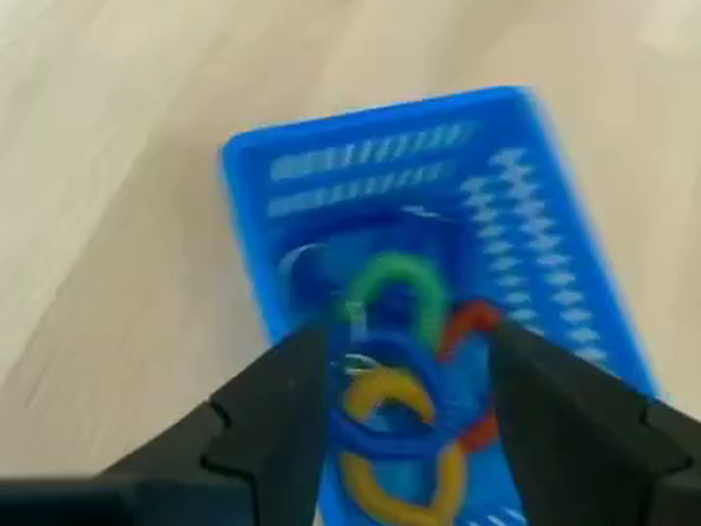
Of the point at [310, 356] and the point at [679, 178], the one nearer the lens is the point at [310, 356].
The offset in depth of the point at [682, 316] relative to the point at [514, 396] is eighteen centimetres.
From where the picture was taken, the point at [212, 362] is about twenty-three centimetres away.
The distance between the lens and the point at [675, 83] is thirty-two centimetres.
